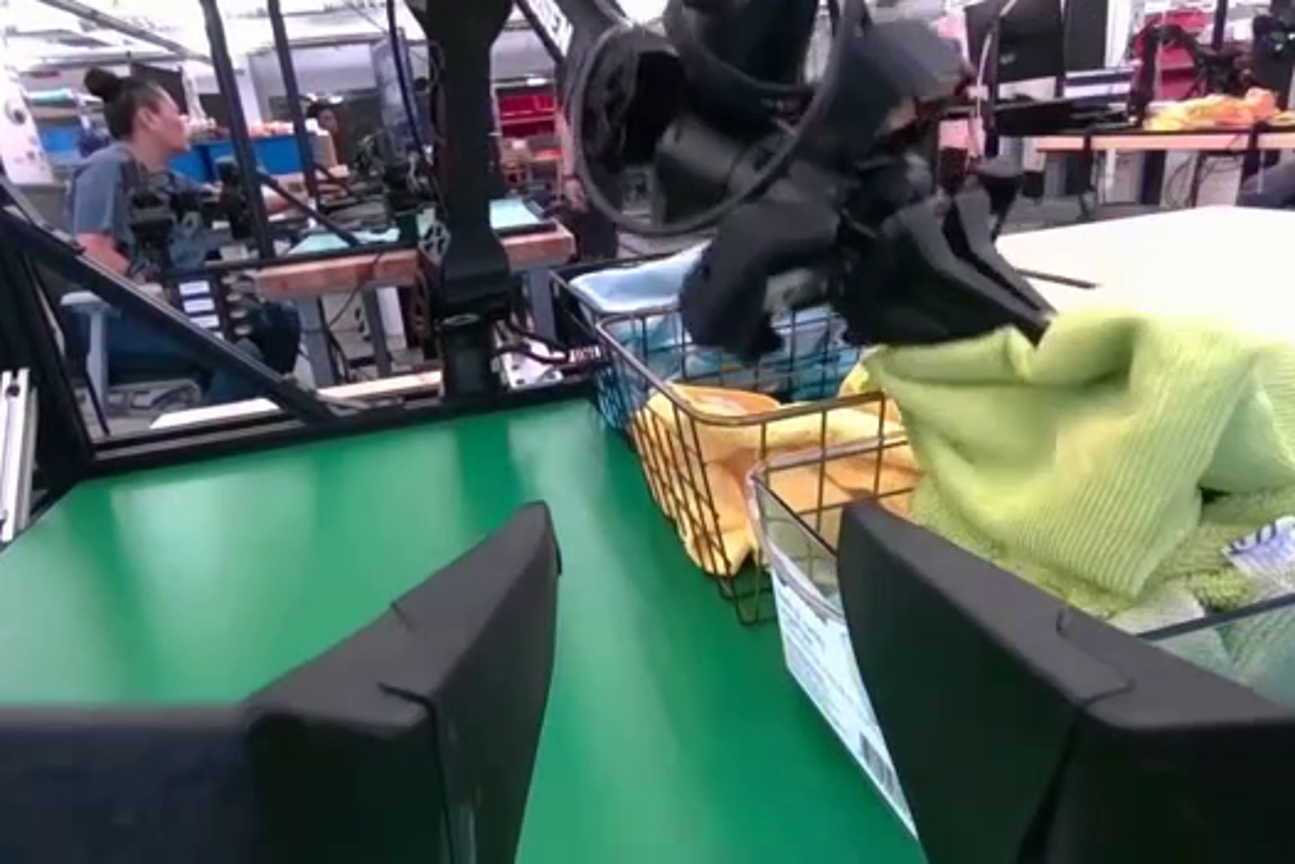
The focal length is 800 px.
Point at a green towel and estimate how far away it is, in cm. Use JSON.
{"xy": [1079, 432], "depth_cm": 25.4}
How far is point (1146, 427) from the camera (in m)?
0.23
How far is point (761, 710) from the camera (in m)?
0.34
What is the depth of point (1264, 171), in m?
3.12
